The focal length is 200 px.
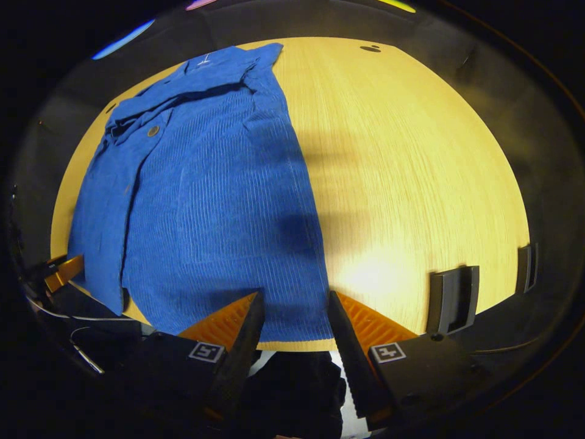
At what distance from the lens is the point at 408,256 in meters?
0.147

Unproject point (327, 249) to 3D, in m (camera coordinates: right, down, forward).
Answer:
(0.029, 0.027, 0.156)

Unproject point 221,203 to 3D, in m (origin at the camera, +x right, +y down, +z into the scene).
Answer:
(-0.064, -0.017, 0.168)

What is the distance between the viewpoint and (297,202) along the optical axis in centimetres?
16.5

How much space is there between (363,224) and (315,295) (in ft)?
0.255

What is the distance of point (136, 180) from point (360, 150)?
25.4 cm

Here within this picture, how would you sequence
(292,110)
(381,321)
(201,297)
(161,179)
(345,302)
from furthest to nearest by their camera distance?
(292,110) > (161,179) > (201,297) > (345,302) > (381,321)

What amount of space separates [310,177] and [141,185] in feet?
0.628

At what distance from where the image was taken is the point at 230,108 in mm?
204

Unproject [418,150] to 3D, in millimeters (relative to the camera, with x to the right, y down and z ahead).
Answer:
(140, -88, 173)

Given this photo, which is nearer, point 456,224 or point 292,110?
point 456,224

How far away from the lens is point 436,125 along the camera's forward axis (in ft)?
0.598

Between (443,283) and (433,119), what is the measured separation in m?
0.242

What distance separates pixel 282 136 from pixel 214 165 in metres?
0.076

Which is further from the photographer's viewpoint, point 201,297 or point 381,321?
point 201,297

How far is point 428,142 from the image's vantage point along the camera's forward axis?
0.176 meters

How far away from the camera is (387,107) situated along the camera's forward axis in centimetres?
19.4

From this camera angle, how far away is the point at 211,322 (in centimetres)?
9.6

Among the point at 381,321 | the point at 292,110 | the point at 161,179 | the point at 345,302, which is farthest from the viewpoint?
the point at 292,110

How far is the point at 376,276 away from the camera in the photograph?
0.146 meters

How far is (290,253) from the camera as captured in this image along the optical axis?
0.154 meters

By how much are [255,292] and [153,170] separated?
7.50 inches

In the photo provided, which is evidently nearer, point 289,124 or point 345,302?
point 345,302
